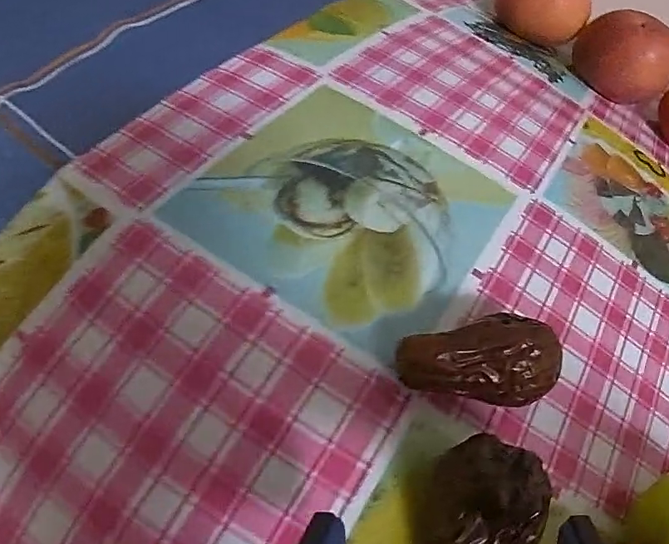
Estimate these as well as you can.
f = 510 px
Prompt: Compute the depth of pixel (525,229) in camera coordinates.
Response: 21.8 cm.

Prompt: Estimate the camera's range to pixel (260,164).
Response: 21.1 cm.

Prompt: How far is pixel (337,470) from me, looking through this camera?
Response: 14.6 cm.

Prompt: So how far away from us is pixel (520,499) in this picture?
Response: 11.9 cm.

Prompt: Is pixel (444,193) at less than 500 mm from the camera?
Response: Yes.

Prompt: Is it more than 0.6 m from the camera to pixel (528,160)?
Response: No.

